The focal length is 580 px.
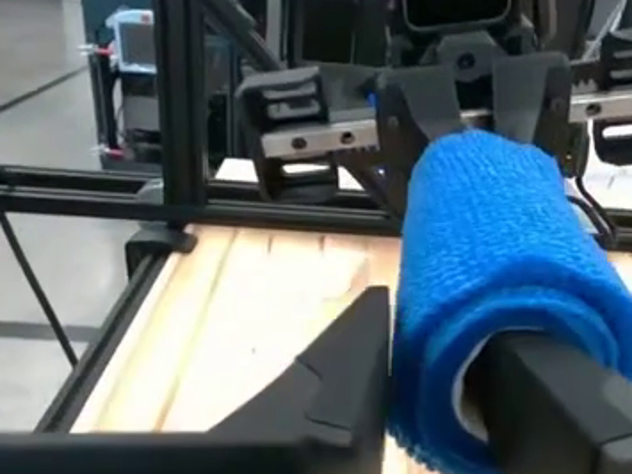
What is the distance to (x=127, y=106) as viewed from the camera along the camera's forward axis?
7.824 feet

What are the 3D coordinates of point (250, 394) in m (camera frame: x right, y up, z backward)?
(-0.042, -0.104, -0.393)

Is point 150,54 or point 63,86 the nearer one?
point 150,54

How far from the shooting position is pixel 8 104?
10.550ft

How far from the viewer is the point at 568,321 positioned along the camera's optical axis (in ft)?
0.26

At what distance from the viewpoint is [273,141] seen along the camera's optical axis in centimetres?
23.6

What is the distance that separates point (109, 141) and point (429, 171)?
2495mm

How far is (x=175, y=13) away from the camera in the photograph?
496 millimetres

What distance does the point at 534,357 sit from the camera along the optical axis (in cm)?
7.7

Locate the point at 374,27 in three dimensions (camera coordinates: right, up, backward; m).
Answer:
(0.311, 1.092, -2.949)

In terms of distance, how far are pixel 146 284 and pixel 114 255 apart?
1.68m

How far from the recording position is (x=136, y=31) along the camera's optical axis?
212.7 centimetres

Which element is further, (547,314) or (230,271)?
(230,271)

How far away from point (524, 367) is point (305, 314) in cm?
40.3

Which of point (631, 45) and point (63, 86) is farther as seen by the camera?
point (63, 86)

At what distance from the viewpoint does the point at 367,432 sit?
2.61 inches

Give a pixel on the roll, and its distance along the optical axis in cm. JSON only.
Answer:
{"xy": [511, 248], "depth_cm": 8.8}

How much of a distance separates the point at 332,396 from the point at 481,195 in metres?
0.07
